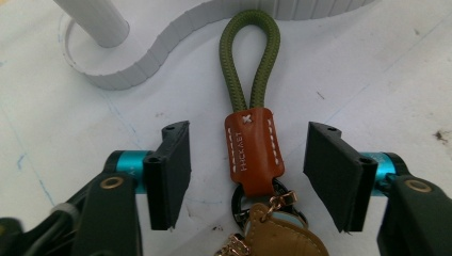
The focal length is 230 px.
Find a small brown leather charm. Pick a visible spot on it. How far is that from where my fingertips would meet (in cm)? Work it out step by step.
Where the fingertips would meet: at (245, 143), depth ~ 11.4 cm
Small brown leather charm: at (256, 164), depth ~ 10.2 cm
Ahead = object depth - fingertip depth = 10.2 - 11.4 = -1.2 cm
Right of the fingertips ~ 0.4 cm
Down from the fingertips ~ 0.9 cm
Straight-line distance = sqrt(ahead**2 + right**2 + down**2) = sqrt((-1.2)**2 + 0.4**2 + 0.9**2) = 1.6 cm
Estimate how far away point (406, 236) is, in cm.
5.2
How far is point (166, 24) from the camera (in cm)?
12.7
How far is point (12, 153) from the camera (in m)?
0.131
